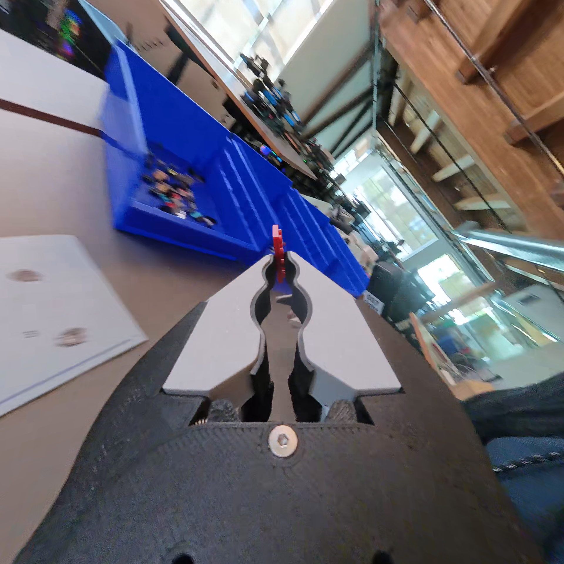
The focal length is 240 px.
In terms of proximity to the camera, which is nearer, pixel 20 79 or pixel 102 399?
pixel 102 399

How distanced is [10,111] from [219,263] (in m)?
0.281

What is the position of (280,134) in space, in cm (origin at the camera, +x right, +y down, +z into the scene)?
(-2.0, -150.5, 241.8)

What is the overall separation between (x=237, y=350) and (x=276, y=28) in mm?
4435

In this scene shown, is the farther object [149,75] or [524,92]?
[524,92]

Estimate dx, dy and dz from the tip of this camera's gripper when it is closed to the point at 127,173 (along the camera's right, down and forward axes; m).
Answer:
(-0.158, -0.094, 0.089)

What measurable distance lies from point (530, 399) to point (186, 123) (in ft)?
2.542

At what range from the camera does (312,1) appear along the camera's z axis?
3050 millimetres

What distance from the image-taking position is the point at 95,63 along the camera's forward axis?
4.254 feet

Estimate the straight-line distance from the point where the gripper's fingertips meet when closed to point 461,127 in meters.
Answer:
5.348

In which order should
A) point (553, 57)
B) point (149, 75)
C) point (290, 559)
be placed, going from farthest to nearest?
point (553, 57) > point (149, 75) > point (290, 559)

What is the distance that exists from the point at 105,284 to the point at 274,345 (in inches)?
9.12

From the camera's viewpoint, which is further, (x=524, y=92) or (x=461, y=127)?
(x=461, y=127)

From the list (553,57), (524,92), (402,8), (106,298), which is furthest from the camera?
(402,8)

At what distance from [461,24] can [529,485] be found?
218.97 inches

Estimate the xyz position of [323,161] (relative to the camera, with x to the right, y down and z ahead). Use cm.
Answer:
(69.2, -199.0, 391.4)

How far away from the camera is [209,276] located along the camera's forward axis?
345 millimetres

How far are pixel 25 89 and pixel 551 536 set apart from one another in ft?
2.528

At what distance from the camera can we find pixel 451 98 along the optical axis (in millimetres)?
3819

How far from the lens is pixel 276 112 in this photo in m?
2.140

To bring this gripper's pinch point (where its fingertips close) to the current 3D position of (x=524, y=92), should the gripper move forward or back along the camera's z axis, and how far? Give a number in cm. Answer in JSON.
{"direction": "forward", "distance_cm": 310.3}

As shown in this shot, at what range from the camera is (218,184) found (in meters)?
0.475

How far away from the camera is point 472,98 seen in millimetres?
3733

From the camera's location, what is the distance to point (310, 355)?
0.074 metres

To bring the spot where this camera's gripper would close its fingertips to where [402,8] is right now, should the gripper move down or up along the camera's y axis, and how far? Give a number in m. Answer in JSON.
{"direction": "up", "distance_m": 4.332}

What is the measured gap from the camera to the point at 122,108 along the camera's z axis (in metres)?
0.282

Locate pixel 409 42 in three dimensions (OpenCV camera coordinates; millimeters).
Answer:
(2067, -3885, 3833)
